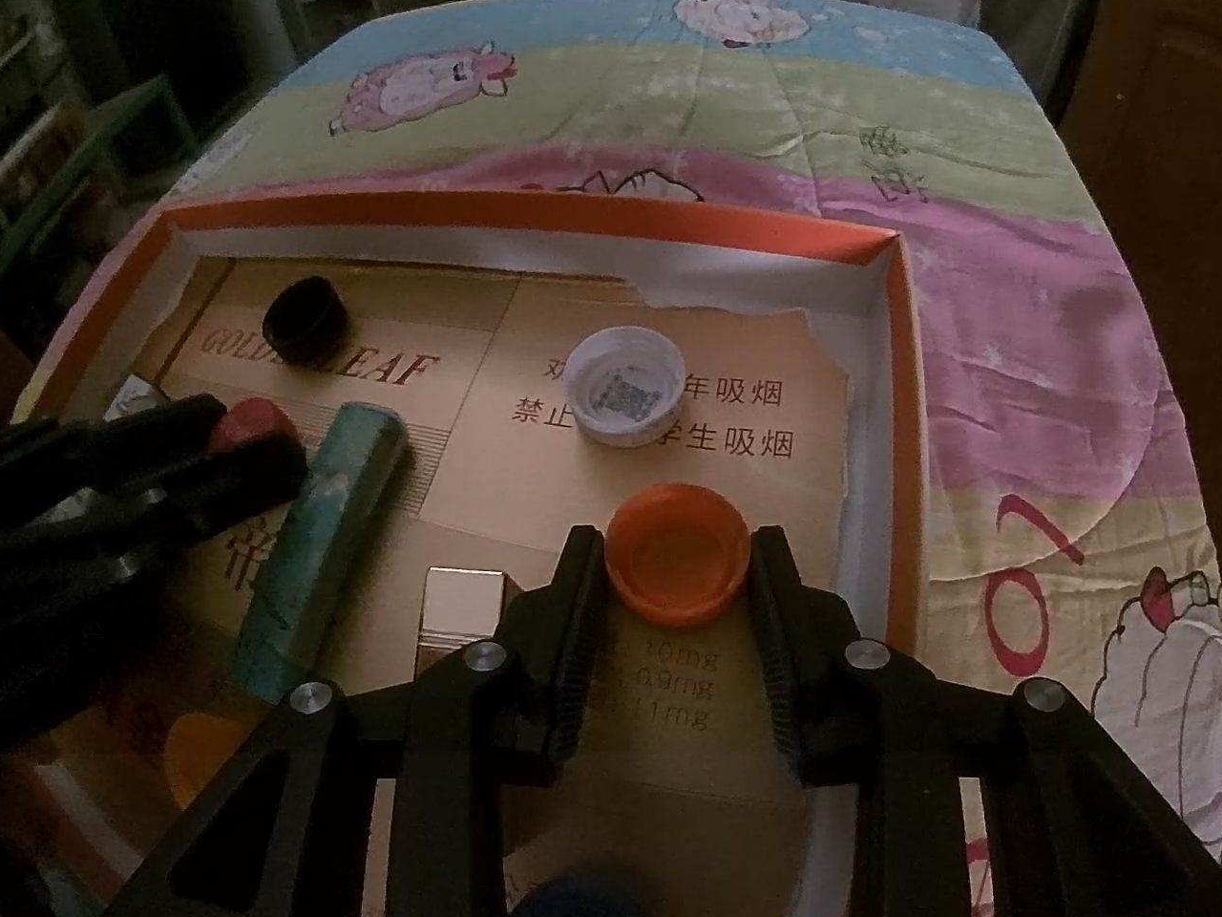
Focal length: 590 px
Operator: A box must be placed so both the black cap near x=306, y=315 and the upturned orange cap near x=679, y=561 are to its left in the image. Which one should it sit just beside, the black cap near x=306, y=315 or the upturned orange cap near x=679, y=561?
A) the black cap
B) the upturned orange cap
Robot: B
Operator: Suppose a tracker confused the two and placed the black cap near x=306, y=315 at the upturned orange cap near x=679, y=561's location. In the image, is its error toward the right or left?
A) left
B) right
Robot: B
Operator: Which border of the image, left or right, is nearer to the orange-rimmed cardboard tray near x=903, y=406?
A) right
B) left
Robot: A
